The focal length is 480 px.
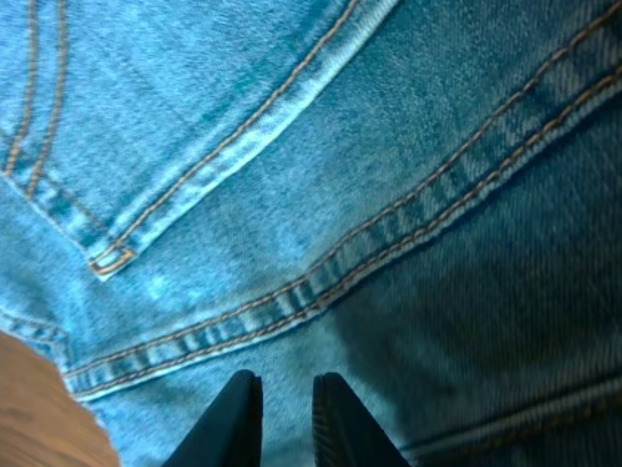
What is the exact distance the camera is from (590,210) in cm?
7.2

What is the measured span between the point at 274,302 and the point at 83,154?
0.205ft

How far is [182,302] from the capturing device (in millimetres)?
126

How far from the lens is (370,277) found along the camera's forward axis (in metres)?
0.095

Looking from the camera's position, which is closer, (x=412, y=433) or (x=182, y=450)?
(x=182, y=450)

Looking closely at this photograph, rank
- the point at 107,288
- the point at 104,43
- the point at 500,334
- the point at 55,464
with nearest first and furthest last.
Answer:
the point at 500,334
the point at 104,43
the point at 107,288
the point at 55,464

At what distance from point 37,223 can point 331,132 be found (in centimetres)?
8.9

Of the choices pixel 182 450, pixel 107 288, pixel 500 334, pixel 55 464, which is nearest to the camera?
pixel 182 450

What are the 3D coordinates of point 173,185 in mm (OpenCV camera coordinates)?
(-35, -12, 119)

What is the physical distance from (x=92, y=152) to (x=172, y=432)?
0.260ft

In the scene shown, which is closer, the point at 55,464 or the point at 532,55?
the point at 532,55

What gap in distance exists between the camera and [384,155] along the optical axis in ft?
0.306

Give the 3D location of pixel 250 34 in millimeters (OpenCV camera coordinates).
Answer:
(-13, -42, 100)

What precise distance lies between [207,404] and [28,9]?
0.106 m

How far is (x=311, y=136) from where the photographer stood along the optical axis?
0.104 metres

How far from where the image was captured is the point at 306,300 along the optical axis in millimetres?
107

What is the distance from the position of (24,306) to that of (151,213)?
59 millimetres

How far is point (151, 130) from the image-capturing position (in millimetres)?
115

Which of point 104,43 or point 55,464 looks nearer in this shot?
point 104,43

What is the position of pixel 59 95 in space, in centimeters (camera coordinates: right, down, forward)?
(-6.2, -3.4, 11.4)

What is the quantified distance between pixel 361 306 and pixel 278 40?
57mm

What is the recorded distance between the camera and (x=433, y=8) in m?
0.083

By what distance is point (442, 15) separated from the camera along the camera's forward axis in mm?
82
